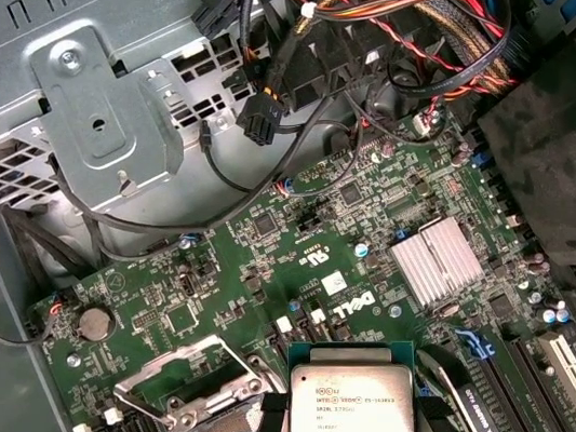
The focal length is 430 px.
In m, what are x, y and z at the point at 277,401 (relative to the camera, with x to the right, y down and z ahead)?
(-0.003, 0.060, 0.138)

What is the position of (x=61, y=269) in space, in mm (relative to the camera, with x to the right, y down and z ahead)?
(-154, 37, 296)

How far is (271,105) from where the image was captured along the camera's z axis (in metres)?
0.197

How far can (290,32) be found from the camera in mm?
200

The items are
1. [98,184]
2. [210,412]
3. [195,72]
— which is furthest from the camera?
[210,412]

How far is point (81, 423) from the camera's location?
0.268 metres

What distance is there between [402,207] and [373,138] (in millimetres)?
49

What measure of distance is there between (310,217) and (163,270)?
10.0 centimetres

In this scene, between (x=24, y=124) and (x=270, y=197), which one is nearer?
(x=24, y=124)

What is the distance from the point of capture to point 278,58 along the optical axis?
201 millimetres

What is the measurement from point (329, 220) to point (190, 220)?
9.2cm

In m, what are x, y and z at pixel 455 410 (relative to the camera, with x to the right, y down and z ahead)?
(0.081, 0.094, 0.200)

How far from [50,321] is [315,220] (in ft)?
0.561

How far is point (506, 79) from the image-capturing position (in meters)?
0.208

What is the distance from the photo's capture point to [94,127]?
203 millimetres

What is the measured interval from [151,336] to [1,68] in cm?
16.8

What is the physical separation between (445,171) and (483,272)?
0.069 m

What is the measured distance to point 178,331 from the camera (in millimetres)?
272

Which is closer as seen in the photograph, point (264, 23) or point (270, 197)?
point (264, 23)

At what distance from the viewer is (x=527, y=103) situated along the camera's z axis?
0.199 meters

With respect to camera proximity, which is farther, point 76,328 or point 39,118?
point 76,328

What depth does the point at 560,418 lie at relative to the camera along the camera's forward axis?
9.65 inches

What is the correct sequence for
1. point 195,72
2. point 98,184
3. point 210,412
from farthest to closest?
point 210,412
point 195,72
point 98,184
